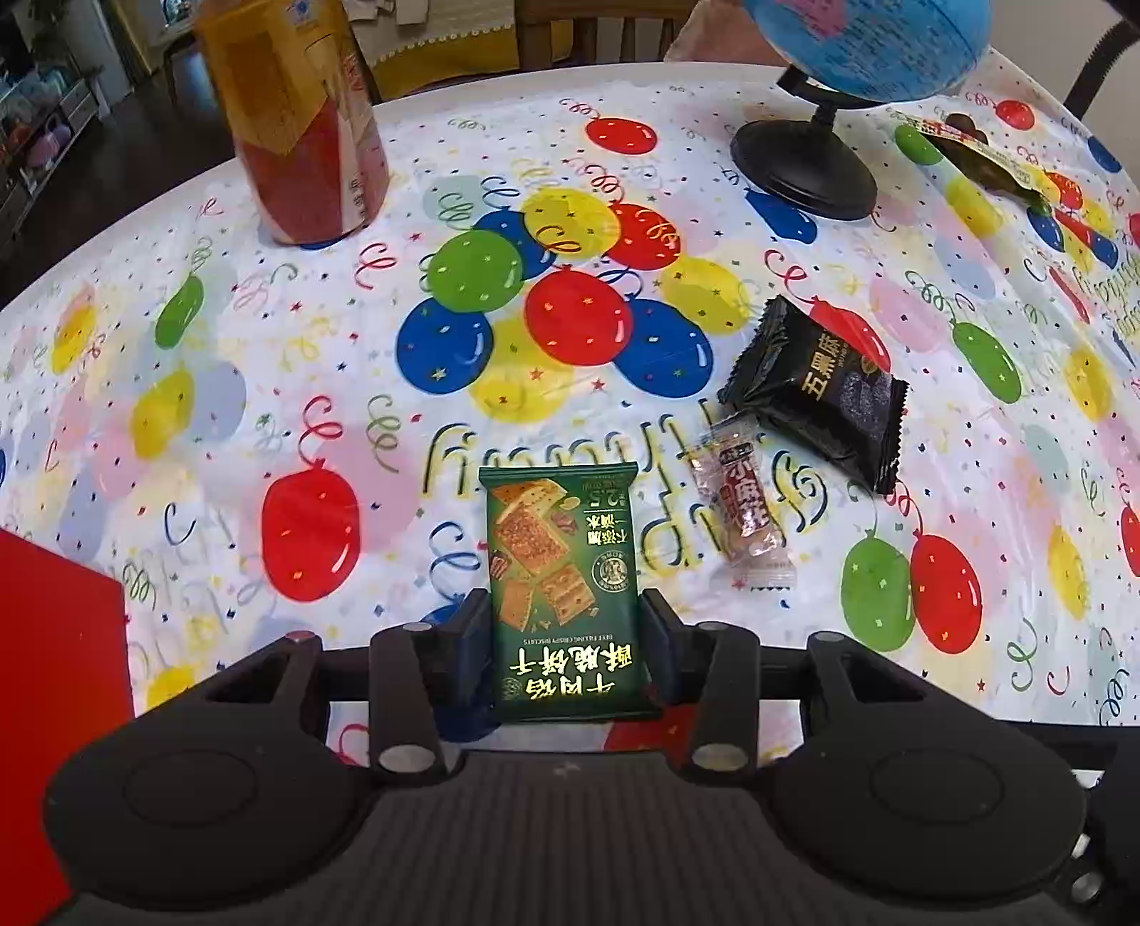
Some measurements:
> Which way would a fan aimed from the dark snack pack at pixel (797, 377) at the packet at pixel (560, 526) push the air, left or right as seen by the camera?
[1] right
[2] left
[2]
> With zero at the image's left edge, would a horizontal ruler reading at the dark snack pack exceed one at the packet at pixel (560, 526)?
[1] yes
[2] no
[1]
